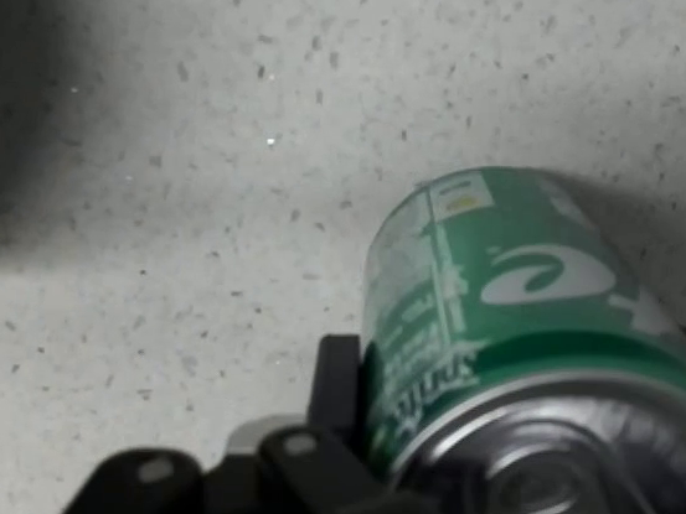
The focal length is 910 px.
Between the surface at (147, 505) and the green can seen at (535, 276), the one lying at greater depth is the green can seen at (535, 276).
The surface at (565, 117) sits 20.7 cm from the camera.
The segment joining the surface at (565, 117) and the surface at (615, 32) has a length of 2.1 cm.
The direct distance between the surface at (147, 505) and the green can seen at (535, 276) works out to 7.2 cm.
